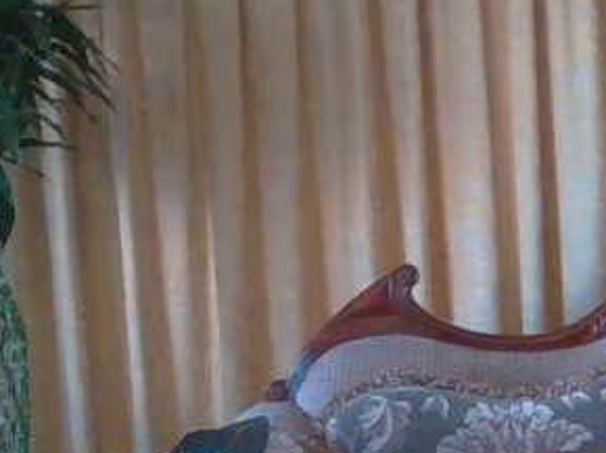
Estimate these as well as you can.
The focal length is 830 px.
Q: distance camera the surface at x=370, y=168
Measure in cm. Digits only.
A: 248
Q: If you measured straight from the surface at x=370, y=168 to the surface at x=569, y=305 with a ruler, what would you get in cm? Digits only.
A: 73
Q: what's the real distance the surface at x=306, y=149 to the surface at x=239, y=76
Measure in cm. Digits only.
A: 30
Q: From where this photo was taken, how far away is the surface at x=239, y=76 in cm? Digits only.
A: 253
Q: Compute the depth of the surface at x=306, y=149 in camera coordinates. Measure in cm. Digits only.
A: 250
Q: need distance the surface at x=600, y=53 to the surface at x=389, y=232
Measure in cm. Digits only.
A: 83
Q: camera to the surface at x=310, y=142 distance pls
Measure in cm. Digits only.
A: 250
